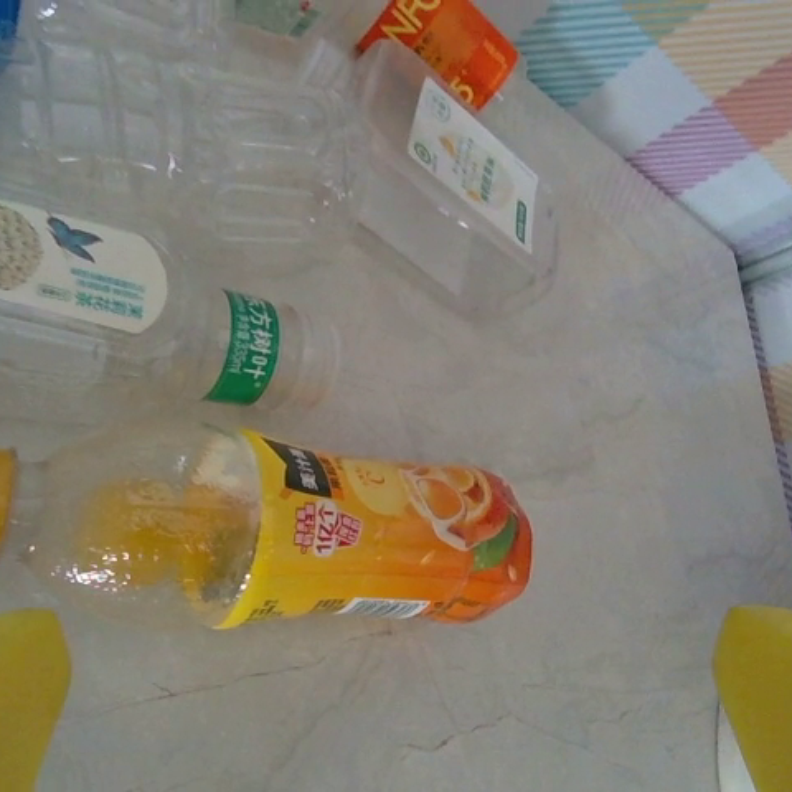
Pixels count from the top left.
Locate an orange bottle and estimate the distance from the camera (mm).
<345, 528>, 204 mm

